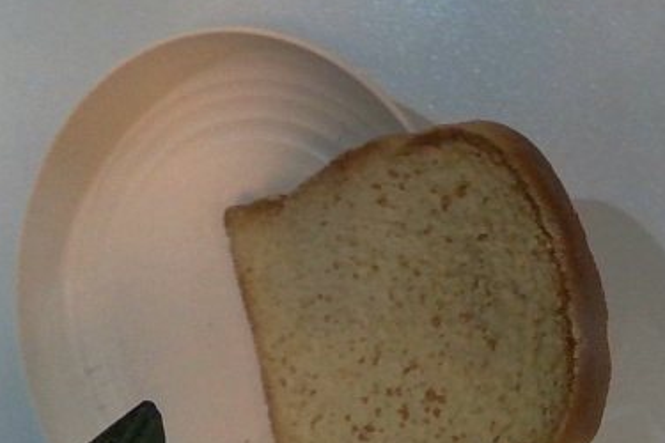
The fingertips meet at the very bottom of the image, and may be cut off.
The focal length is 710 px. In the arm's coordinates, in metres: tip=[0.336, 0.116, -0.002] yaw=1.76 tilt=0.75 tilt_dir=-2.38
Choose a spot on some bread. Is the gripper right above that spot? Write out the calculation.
Bread: pixel (421, 284)
Spot straight below the gripper: (584, 392)
Gap right in the picture: about -0.050 m
Gap up in the picture: about 0.029 m
Picture right, in the arm's axes = (cos(yaw), sin(yaw)) = (cos(1.76), sin(1.76)) = (-0.188, 0.982)
Picture up, in the arm's axes = (-sin(yaw), cos(yaw)) = (-0.982, -0.188)
Move = gap right * picture right + gap up * picture up = -0.050 * (-0.188, 0.982) + 0.029 * (-0.982, -0.188) = (-0.019, -0.055) m
New position = tip + move = (0.336, 0.116) + (-0.019, -0.055) = (0.317, 0.061) m
Distance to move = sqrt((-0.019)^2 + (-0.055)^2) = 0.058 m
Lined up (within 0.02 m)? 0.058 >= 0.02, so no
